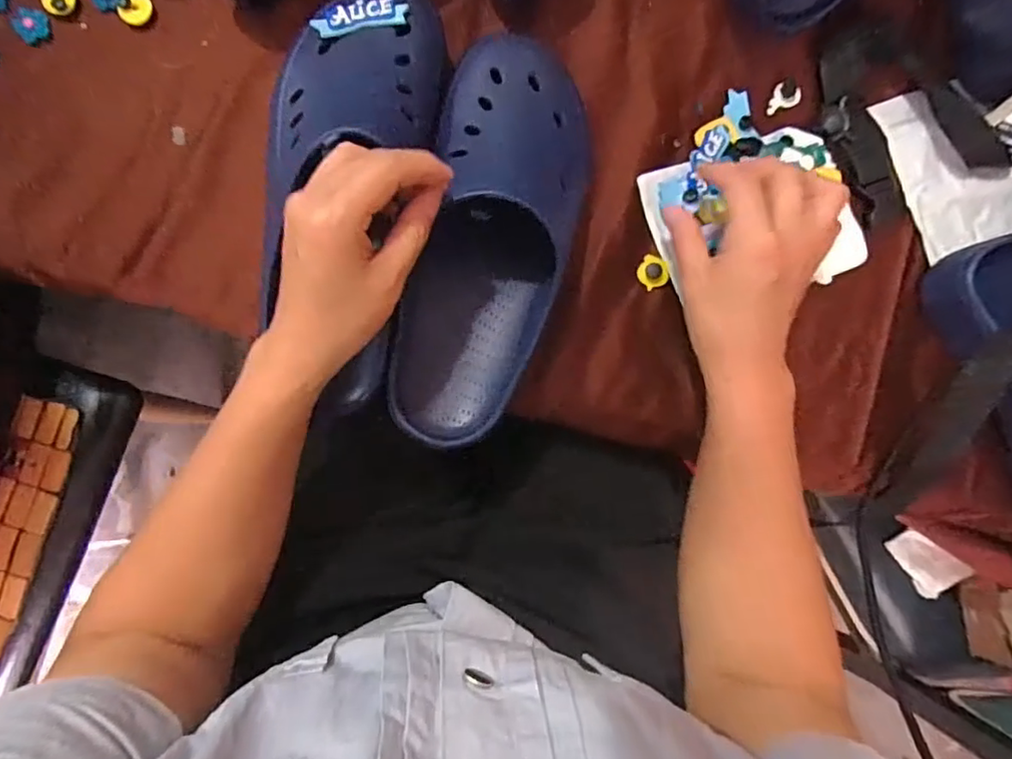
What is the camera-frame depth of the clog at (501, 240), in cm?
39.6
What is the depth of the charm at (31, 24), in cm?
43.7
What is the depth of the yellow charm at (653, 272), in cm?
43.0
